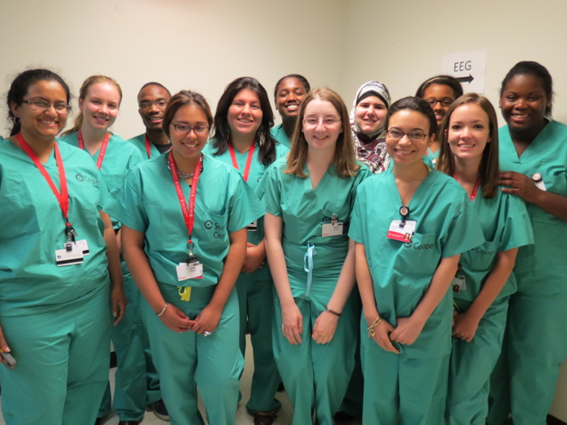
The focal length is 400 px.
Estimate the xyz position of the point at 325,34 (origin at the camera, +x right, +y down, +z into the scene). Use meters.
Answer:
(0.36, -1.57, 3.57)

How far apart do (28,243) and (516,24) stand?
2.67 metres

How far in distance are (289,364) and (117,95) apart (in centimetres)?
166

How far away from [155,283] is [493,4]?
245 cm

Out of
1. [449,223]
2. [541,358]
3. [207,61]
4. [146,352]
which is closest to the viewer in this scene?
[449,223]

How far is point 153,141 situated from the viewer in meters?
2.45

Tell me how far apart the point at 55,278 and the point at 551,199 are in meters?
2.08

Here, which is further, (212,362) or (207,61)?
(207,61)

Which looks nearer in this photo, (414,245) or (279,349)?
(414,245)

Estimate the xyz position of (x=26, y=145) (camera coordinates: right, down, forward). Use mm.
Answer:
(-991, -259, 1535)

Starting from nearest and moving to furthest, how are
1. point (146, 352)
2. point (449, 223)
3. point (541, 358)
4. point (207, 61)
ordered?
point (449, 223) < point (541, 358) < point (146, 352) < point (207, 61)

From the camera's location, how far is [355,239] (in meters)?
1.75

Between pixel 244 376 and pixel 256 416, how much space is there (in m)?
0.51

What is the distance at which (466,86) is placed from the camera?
8.56 feet

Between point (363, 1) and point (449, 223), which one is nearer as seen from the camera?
point (449, 223)

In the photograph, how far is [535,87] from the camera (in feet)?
6.03

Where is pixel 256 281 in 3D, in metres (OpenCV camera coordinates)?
(-0.15, 0.37, 2.13)

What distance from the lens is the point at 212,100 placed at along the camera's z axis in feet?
10.2

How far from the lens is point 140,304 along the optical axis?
1819 millimetres

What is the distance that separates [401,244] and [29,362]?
4.88 ft

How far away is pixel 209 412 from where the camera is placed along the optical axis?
177 cm

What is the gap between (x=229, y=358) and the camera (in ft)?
5.70

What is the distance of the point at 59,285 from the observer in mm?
1514
